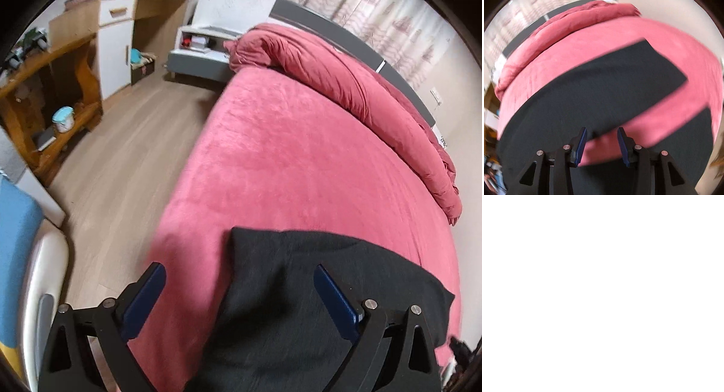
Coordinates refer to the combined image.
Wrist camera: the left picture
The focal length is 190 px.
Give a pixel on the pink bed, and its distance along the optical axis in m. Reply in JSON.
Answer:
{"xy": [286, 168], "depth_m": 0.265}

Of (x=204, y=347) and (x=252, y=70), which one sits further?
(x=252, y=70)

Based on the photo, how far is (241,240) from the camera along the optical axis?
6.60 inches

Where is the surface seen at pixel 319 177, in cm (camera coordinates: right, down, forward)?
(13.1, -5.2, 27.8)

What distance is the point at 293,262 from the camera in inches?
6.44

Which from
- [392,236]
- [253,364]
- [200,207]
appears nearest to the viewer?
[253,364]

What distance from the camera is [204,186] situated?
0.213 meters

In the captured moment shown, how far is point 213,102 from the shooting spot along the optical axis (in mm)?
1066

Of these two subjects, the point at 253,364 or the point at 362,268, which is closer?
the point at 253,364

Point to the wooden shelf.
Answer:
(45,99)

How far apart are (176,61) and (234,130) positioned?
1.169 m

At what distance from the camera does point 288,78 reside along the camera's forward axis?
475mm

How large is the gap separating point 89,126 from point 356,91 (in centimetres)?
123.3

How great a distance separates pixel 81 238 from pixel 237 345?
71.5cm

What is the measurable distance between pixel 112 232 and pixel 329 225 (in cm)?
68.6

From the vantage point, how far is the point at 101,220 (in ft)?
1.886

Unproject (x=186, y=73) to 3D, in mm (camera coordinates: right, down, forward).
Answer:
(-359, -947, 1000)

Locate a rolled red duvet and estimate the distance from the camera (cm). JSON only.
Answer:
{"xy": [346, 84], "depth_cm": 41.9}

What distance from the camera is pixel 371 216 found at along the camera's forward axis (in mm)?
277

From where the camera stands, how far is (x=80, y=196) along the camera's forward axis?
22.73 inches

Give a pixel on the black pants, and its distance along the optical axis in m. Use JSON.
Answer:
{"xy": [301, 316], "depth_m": 0.138}
